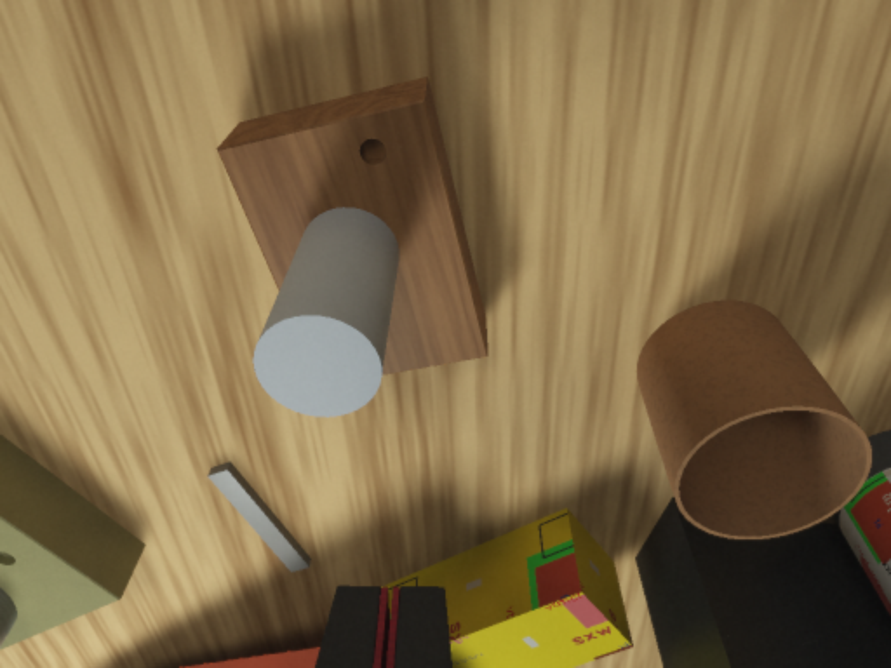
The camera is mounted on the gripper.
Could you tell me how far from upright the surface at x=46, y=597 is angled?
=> roughly 90°
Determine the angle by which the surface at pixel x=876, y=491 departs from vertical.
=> roughly 0°
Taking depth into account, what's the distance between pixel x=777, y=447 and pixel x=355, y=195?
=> roughly 6.0 in
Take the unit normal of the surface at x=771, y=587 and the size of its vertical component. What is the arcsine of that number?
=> roughly 0°
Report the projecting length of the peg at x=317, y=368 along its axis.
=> roughly 2.0 in
